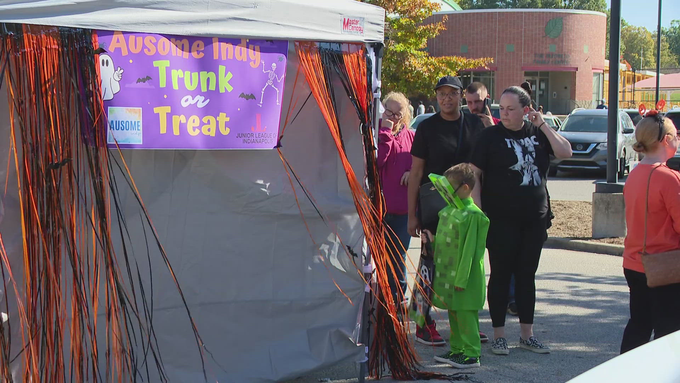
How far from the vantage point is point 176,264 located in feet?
25.8

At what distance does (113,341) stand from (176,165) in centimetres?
117

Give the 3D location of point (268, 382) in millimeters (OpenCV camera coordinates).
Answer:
(-423, 1124, 8187)

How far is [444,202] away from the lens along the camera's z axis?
30.8ft

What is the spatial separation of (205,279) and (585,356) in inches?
123

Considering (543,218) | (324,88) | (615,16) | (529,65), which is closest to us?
(324,88)

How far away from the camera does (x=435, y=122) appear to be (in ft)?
32.6

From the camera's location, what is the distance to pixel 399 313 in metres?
8.71

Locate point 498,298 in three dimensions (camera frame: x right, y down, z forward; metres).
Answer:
(1.11, 0.75, 9.71)

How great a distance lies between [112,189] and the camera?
7.04 metres

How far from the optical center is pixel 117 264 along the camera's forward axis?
7.19 meters

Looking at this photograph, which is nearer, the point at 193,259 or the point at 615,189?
the point at 193,259

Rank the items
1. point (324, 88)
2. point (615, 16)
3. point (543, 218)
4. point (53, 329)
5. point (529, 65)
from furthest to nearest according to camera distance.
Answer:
1. point (529, 65)
2. point (615, 16)
3. point (543, 218)
4. point (324, 88)
5. point (53, 329)

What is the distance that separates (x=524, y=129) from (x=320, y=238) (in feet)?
6.11

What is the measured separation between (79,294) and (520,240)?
12.2 feet

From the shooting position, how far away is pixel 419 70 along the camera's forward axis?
155ft

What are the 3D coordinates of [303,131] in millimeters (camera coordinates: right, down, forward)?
(-222, -366, 8477)

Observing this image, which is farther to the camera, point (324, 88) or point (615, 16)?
point (615, 16)

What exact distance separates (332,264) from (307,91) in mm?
1106

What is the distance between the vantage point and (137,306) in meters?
7.64

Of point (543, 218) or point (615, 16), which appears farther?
point (615, 16)

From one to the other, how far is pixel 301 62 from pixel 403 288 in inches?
123

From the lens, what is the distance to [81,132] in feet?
22.1
